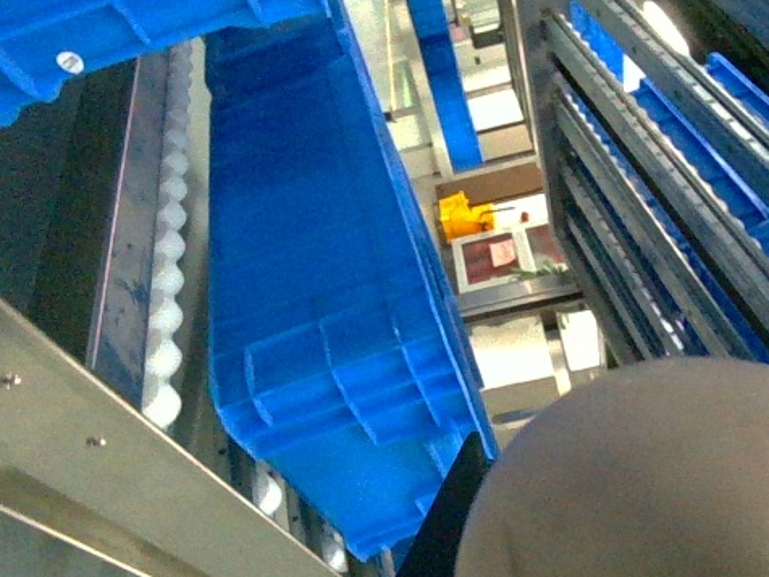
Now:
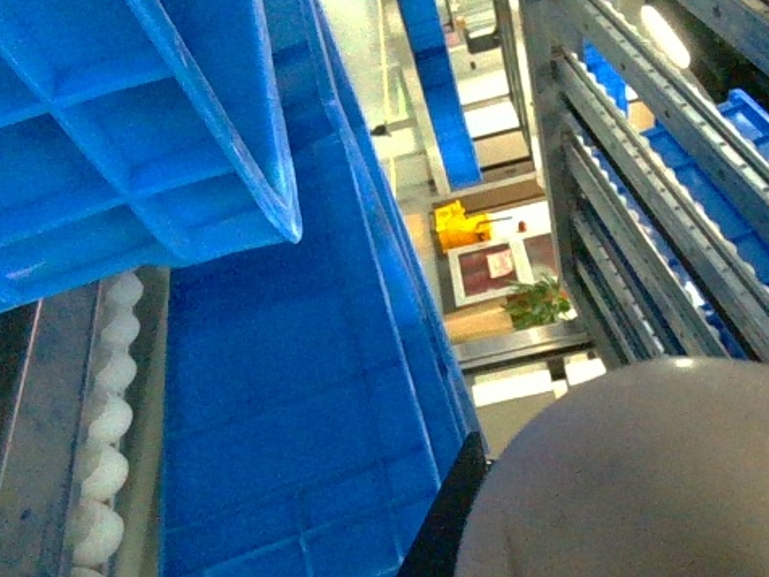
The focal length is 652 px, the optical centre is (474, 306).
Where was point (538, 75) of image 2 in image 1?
[529, 35]
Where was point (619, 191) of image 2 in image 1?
[604, 141]
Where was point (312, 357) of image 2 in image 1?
[328, 209]
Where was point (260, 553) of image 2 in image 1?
[288, 335]
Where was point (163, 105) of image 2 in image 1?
out of view
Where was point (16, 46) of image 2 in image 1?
out of view
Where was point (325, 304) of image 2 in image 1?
[338, 173]
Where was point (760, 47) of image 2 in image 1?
out of view
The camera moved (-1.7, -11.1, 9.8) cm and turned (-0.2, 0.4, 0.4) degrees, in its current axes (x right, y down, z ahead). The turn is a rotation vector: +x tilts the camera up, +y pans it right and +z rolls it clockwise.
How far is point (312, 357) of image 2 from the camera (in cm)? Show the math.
Match in image 1: (328, 209)
Lens distortion: small
With the camera's turn undone = (328, 209) rotated by (0.2, -0.4, -0.4) degrees = (322, 208)
Shift in y = 208 - 357 = -149 px
Pixels from centre = 208 - 306 = -98 px
Depth = (focal length × move down - pixels from centre × move ahead) / shift = (652 × (-11.1) - (-98) × 9.8) / (-149) = (-7237.2 - (-960.4)) / (-149) = -6276.8 / (-149) = 42.1 cm
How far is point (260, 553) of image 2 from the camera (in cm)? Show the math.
Match in image 1: (288, 335)
Lens distortion: small
With the camera's turn undone = (288, 335) rotated by (0.2, -0.4, -0.4) degrees = (283, 334)
Shift in y = 334 - 553 = -219 px
Pixels from centre = 334 - 306 = 28 px
Depth = (focal length × move down - pixels from centre × move ahead) / shift = (652 × (-11.1) - 28 × 9.8) / (-219) = (-7237.2 - 274.4) / (-219) = -7511.6 / (-219) = 34.3 cm
